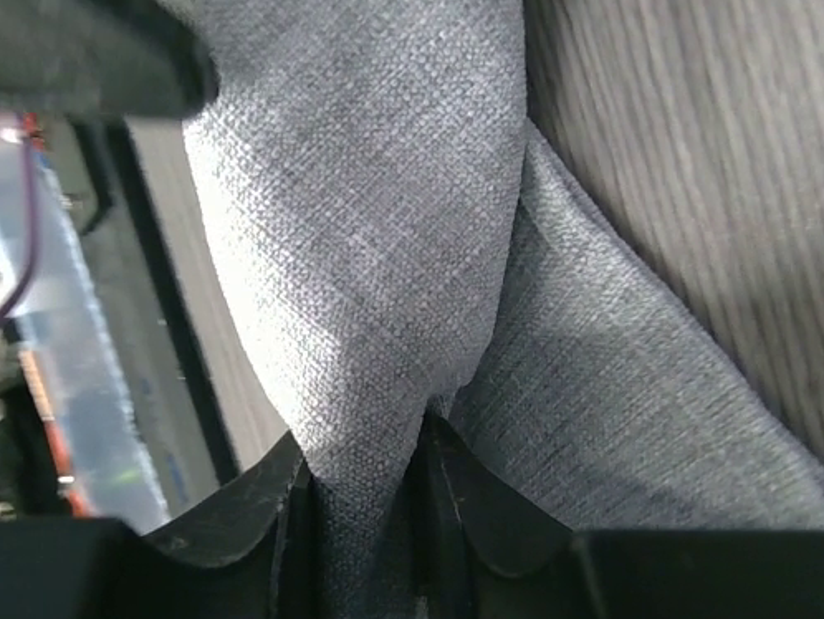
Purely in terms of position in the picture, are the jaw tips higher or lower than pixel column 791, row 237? lower
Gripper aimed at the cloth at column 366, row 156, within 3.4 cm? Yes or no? no
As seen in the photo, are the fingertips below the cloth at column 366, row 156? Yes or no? yes
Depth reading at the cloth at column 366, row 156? approx. 10.0 cm
